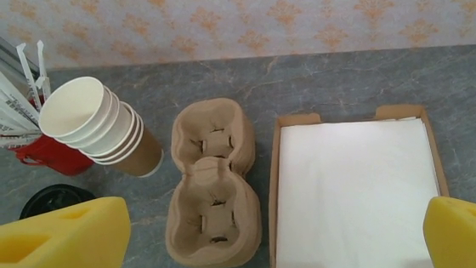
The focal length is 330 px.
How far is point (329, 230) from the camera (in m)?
0.406
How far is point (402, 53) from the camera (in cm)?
57.4
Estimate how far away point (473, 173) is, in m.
0.439
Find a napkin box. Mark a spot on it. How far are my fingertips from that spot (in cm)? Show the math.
Where the fingertips would meet: at (276, 212), depth ≈ 9.3 cm
Napkin box: at (284, 201), depth ≈ 43.9 cm
Ahead = object depth - fingertip depth = 43.9 - 9.3 = 34.6 cm
Right of the fingertips ≈ 1.1 cm
Down from the fingertips ≈ 11.5 cm
Total distance = √(ahead² + right² + down²) = √(34.6² + 1.1² + 11.5²) = 36.5 cm
